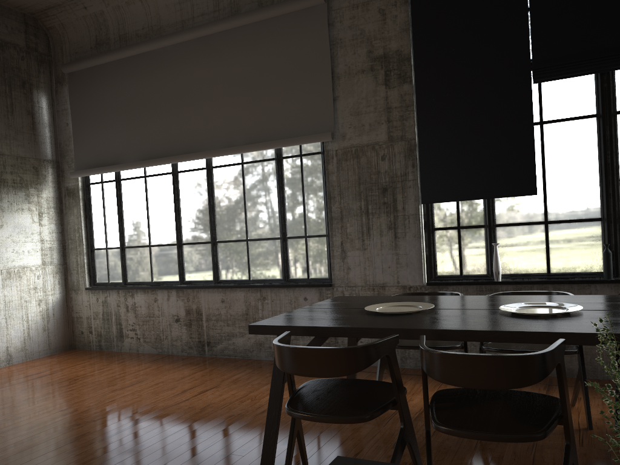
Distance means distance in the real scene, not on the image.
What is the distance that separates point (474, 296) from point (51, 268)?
6.67 meters

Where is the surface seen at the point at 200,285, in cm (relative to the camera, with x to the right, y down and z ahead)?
(-154, 50, 754)

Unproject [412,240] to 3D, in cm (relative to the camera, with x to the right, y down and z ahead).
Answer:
(117, -10, 614)

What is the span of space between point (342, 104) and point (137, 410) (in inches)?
161

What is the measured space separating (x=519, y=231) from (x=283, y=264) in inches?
114

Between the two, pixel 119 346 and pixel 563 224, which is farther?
pixel 119 346

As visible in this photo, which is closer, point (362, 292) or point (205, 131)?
point (362, 292)

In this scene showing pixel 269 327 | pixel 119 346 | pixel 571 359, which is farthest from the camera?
pixel 119 346

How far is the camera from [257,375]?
20.8 ft

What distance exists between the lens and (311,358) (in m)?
2.98

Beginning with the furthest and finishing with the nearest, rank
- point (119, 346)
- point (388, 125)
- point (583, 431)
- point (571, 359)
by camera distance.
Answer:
1. point (119, 346)
2. point (388, 125)
3. point (571, 359)
4. point (583, 431)

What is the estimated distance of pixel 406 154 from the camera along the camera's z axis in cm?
612

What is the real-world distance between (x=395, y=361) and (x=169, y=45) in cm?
603

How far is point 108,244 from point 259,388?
4.01 meters

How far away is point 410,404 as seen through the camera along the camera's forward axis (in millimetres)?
4954

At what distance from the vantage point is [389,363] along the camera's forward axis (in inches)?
124

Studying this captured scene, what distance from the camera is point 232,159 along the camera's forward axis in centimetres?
730

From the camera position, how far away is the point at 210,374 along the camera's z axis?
651 centimetres

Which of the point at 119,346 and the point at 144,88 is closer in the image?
the point at 144,88

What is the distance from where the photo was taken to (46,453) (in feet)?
14.0

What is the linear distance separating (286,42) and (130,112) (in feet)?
8.86

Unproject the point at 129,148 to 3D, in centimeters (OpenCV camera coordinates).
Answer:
(-267, -150, 792)

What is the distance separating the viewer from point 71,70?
325 inches
